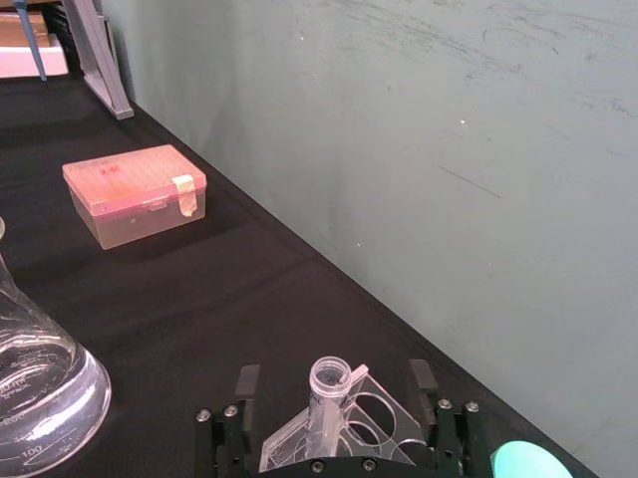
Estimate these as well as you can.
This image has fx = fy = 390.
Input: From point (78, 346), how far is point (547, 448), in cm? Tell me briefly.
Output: distance from point (78, 346) to point (547, 448) is roughly 34 cm
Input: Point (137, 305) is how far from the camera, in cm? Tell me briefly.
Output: The camera is separated from point (137, 305) by 34 cm.
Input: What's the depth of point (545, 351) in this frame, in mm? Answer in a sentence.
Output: In this image, the depth of point (545, 351) is roughly 672 mm.
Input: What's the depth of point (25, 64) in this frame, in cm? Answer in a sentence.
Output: The estimated depth of point (25, 64) from the camera is 142 cm.
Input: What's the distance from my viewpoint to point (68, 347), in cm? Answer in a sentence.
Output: Relative to the camera, point (68, 347) sits at a depth of 23 cm.
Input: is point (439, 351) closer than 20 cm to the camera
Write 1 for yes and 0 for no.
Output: 0
